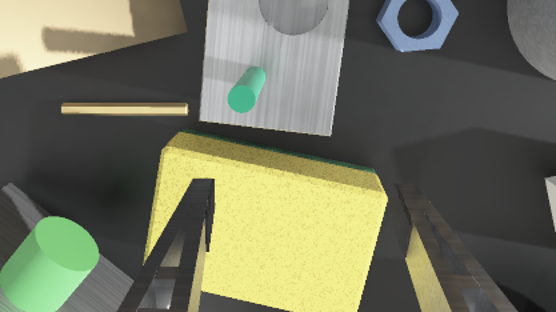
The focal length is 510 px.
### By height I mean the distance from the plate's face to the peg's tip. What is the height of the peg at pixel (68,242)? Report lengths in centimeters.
2.5 cm

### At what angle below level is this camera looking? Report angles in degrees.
73 degrees

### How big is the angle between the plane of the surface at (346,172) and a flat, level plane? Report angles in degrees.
90 degrees

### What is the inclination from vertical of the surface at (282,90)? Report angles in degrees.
90 degrees

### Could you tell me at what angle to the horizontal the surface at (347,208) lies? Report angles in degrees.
0 degrees

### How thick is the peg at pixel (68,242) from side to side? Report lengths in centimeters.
2.8 cm

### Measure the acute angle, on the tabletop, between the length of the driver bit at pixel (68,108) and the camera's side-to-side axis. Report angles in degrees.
0 degrees

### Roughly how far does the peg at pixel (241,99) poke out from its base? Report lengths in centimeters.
4.5 cm

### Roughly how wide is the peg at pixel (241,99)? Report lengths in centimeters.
0.8 cm

